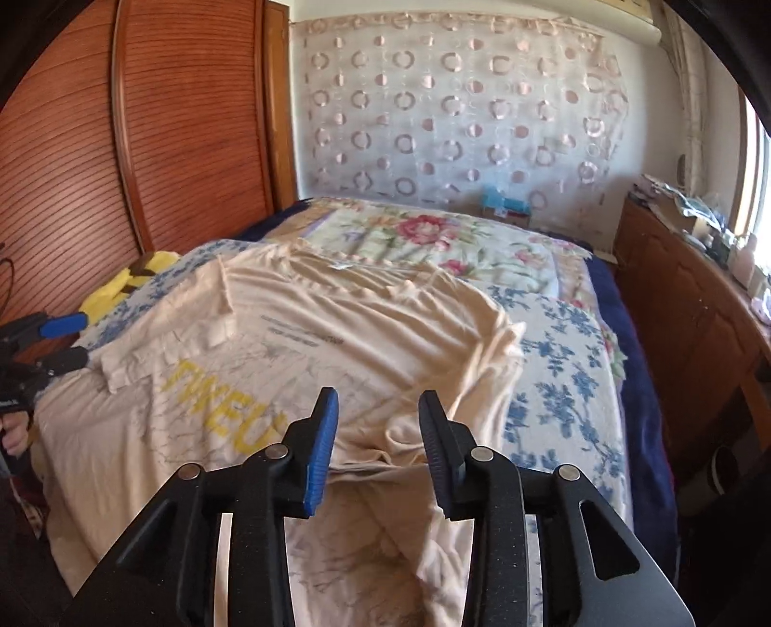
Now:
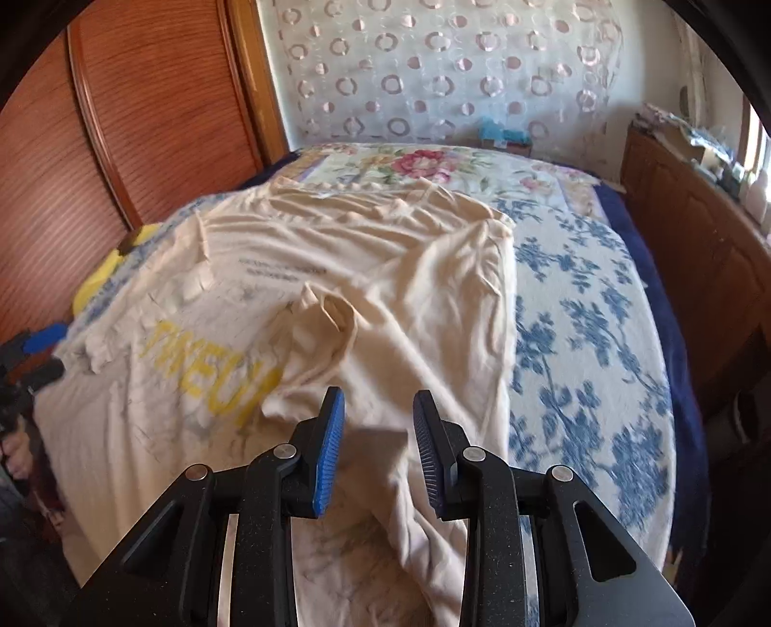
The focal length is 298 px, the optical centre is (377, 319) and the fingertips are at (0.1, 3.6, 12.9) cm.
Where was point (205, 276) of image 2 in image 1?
[230, 327]
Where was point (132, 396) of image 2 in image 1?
[154, 424]
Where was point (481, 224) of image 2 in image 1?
[476, 315]
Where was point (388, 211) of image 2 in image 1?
[398, 292]
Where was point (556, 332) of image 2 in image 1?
[529, 409]
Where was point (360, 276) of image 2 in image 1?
[373, 350]
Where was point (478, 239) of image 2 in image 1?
[473, 328]
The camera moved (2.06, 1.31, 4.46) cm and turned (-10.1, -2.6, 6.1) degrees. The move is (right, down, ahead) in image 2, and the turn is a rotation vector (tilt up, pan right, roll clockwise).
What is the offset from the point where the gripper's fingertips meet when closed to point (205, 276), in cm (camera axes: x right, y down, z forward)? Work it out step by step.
Same point in image 1: (230, 327)
Lens distortion: too large to triangulate
Depth by eye ≈ 24.6 cm
Right of the camera ≈ -16.3 cm
Down from the camera ≈ -4.1 cm
From the fingertips = (right, down, depth) - fingertips = (-16.3, -4.1, 24.6) - (0.1, 3.6, 12.9) = (-16.4, -7.7, 11.7) cm
If I closed now, would that point be between the fingertips? no
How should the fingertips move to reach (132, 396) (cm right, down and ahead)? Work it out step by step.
Same point in image 1: (154, 424)
Lens distortion: too large to triangulate
Depth by eye ≈ 17.5 cm
Right of the camera ≈ -20.0 cm
Down from the camera ≈ 6.3 cm
From the fingertips = (right, down, depth) - fingertips = (-20.0, 6.3, 17.5) - (0.1, 3.6, 12.9) = (-20.1, 2.7, 4.6) cm
If I closed now, would that point be between the fingertips? no
